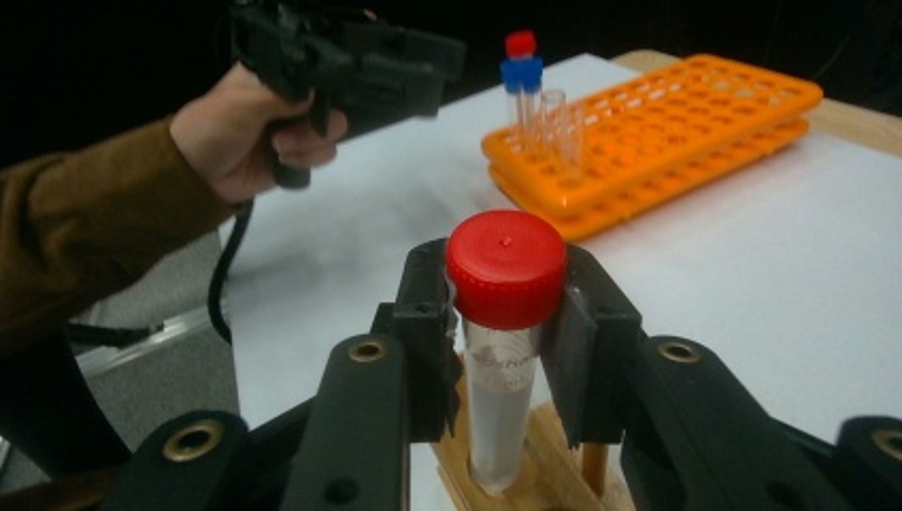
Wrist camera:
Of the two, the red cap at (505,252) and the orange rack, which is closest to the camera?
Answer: the red cap
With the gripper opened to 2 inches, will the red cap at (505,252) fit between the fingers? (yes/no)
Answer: yes
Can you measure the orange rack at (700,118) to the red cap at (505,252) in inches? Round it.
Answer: 13 inches
